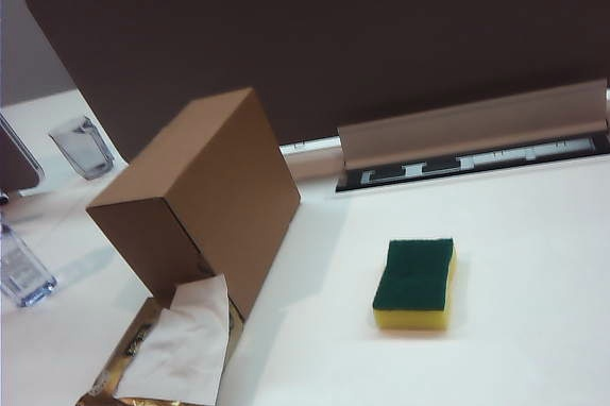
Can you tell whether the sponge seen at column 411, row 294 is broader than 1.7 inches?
Yes
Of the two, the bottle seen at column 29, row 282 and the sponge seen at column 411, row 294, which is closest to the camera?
The sponge
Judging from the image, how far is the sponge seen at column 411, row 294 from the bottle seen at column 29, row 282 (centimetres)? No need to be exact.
About 54 centimetres
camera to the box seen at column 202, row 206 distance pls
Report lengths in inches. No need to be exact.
About 19 inches
